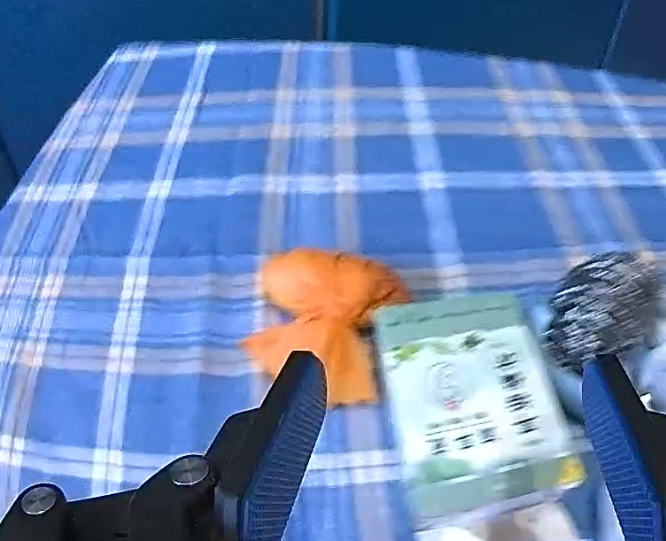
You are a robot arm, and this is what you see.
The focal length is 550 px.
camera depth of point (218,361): 9.0 inches.
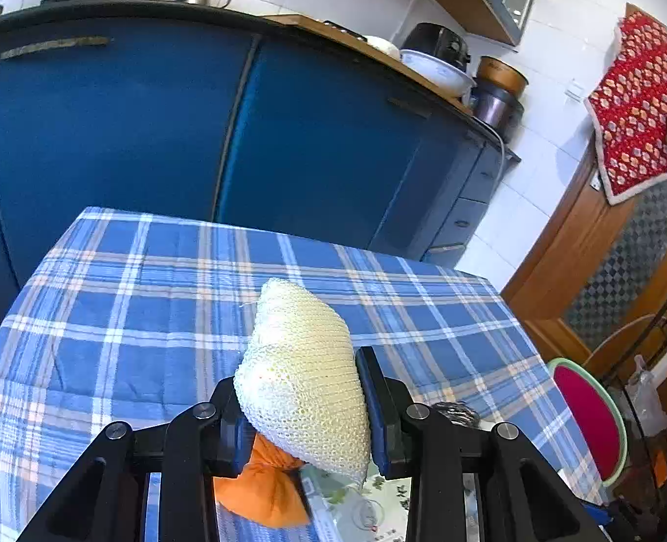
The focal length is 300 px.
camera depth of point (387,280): 13.3 inches.
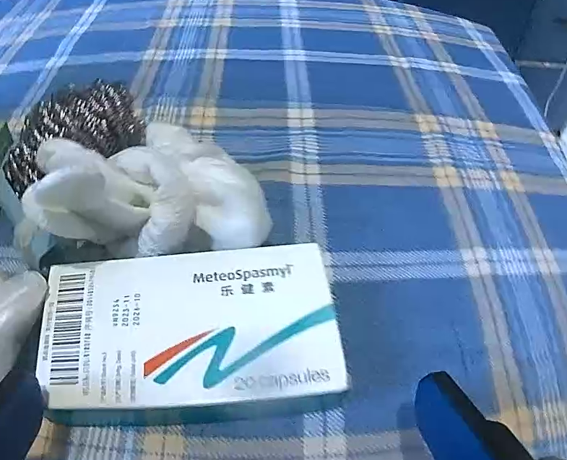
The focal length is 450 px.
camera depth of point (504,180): 7.9 inches.
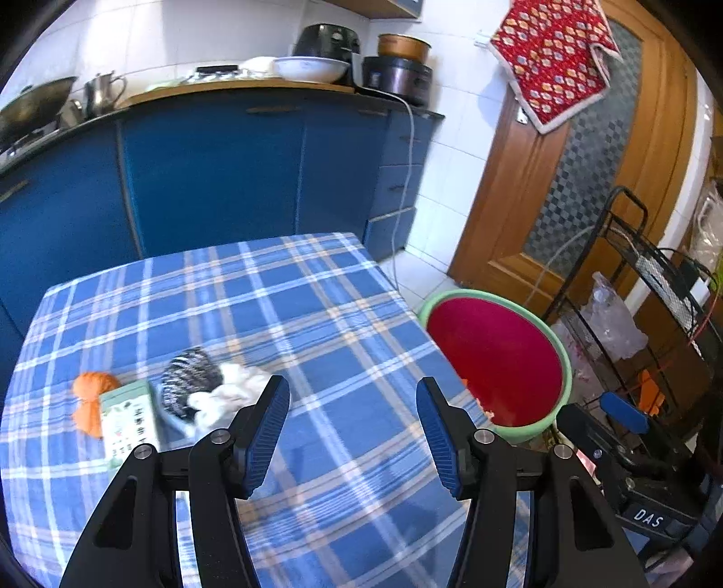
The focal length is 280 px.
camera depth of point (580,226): 33.2 inches.
